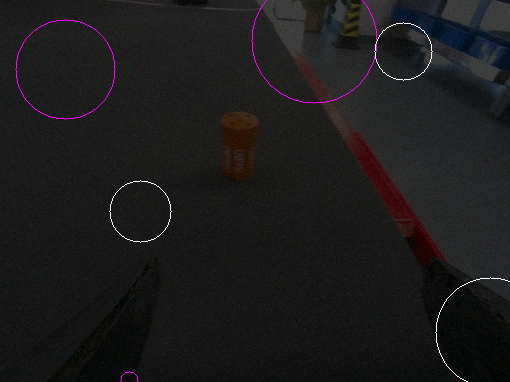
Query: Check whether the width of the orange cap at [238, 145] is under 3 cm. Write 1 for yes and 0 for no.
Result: 0
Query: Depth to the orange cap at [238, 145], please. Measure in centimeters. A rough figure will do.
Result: 40 cm.
